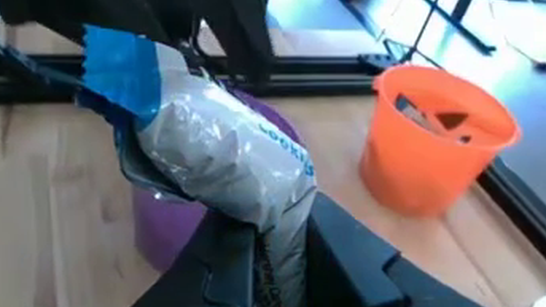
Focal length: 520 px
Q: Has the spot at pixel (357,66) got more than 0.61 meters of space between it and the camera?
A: yes
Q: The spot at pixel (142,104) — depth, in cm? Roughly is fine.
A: about 8 centimeters
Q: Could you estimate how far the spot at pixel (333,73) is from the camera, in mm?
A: about 763 millimeters
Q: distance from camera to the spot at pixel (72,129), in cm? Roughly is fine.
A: about 55 centimeters
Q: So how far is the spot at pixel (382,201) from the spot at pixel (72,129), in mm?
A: about 348 millimeters
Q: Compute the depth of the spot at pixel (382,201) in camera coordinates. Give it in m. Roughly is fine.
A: about 0.58 meters
